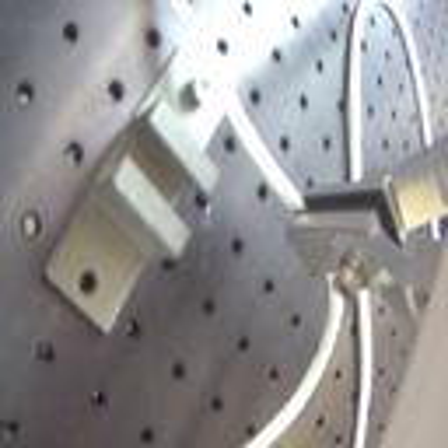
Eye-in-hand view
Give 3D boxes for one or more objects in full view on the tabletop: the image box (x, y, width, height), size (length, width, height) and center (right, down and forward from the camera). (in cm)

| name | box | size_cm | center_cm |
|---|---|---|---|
| metal bracket | [46, 49, 178, 283] | [9.0, 3.1, 2.9] | [-2.5, -1.3, 13.1] |

